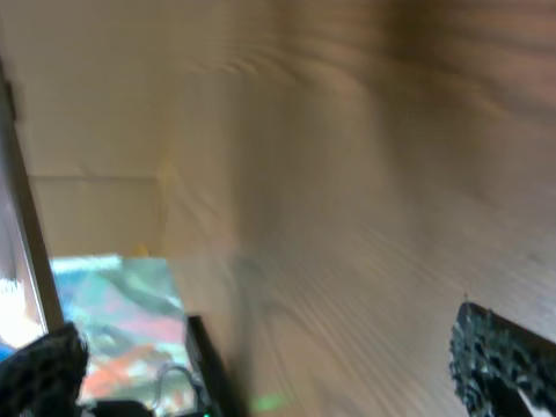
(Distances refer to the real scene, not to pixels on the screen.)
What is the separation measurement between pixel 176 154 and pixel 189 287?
273 mm

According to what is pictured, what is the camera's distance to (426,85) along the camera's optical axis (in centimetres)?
19.4

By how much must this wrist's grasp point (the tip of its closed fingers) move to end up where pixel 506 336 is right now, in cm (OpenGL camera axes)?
(5.4, 0.8, 1.4)

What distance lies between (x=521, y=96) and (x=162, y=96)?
77.6 centimetres

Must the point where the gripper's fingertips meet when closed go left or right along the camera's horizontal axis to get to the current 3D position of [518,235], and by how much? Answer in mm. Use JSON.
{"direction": "right", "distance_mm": 102}

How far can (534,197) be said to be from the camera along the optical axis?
149 mm

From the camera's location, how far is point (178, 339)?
1083 mm

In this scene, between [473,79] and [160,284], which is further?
[160,284]

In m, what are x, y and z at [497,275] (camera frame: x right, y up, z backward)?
(0.092, -0.028, -0.163)

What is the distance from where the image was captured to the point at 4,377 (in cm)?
6.4

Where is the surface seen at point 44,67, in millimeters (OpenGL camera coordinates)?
(-455, 275, -699)

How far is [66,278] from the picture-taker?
87.6cm

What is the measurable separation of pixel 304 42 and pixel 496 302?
0.233 metres

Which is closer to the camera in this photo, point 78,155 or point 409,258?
point 409,258

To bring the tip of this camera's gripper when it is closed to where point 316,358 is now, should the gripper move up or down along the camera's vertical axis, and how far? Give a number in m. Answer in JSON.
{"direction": "down", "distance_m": 0.081}

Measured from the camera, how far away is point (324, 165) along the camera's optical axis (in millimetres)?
277

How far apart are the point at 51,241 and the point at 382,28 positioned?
2.803 ft

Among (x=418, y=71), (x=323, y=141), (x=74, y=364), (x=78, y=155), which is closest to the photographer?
(x=74, y=364)

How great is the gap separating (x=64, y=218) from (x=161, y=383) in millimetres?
607

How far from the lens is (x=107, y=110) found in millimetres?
776

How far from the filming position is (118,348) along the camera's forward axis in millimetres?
1010

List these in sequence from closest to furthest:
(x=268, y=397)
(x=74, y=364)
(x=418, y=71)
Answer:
(x=74, y=364) → (x=418, y=71) → (x=268, y=397)

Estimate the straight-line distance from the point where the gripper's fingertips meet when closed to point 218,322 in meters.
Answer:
0.451

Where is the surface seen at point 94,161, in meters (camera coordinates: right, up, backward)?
(-0.405, 0.104, -0.803)

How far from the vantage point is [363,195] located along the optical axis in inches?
9.45

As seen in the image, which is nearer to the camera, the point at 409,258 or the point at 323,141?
the point at 409,258

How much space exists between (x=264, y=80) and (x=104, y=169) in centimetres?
58.8
